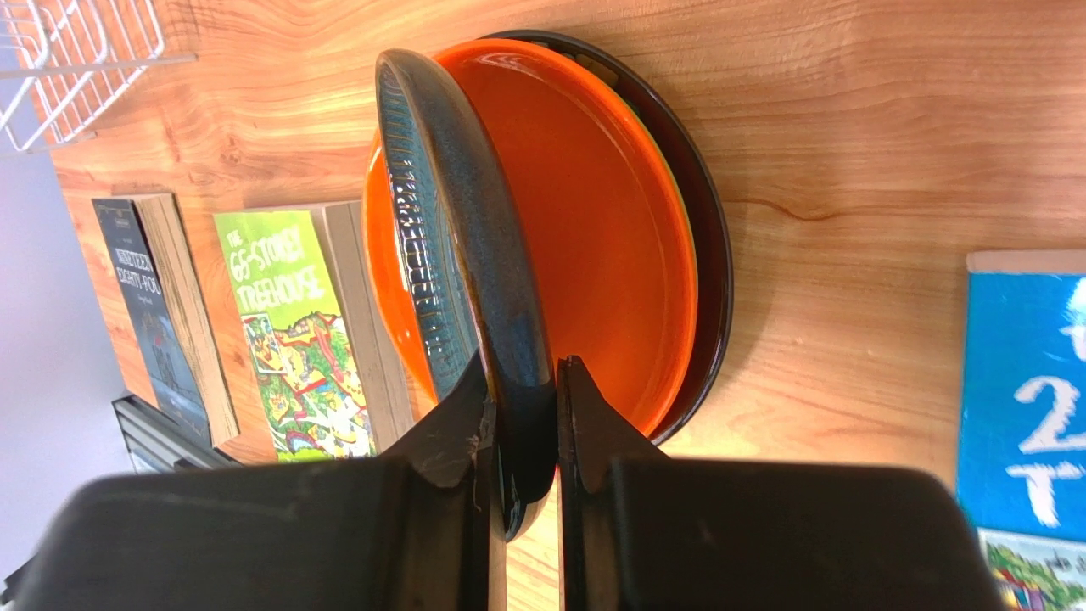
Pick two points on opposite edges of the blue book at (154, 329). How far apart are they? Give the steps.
True span ≈ 22.1 cm
Edge pixels: (109, 199), (192, 439)
Apparent span = sqrt((192 - 109)^2 + (439 - 199)^2) = 254 px
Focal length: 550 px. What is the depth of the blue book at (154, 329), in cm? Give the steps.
Depth = focal length * true span / apparent span = 550 * 22.1 / 254 = 47.9 cm
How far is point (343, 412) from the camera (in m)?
0.299
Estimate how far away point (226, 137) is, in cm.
34.4
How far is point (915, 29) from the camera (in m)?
0.129
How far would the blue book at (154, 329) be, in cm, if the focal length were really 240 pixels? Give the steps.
Depth = focal length * true span / apparent span = 240 * 22.1 / 254 = 20.9 cm
